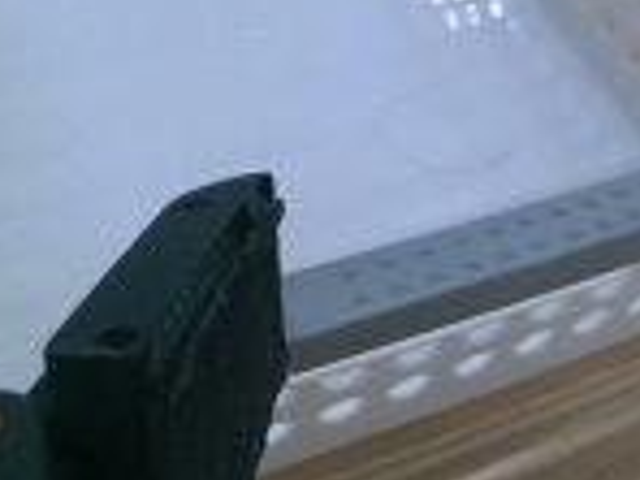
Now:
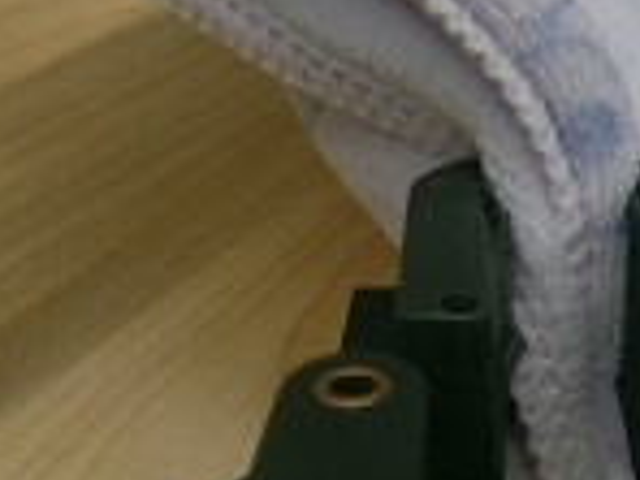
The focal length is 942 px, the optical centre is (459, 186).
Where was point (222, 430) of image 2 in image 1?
out of view
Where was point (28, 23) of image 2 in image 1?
out of view
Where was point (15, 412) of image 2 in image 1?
out of view
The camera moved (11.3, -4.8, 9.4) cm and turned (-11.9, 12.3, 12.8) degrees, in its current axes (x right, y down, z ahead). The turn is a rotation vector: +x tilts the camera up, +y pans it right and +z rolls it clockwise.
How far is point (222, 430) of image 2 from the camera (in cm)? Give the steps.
Same point in image 1: out of view, so can't triangulate
Depth by eye ≈ 16.0 cm
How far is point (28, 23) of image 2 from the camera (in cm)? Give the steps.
Same point in image 1: out of view, so can't triangulate
Depth by eye ≈ 19.5 cm
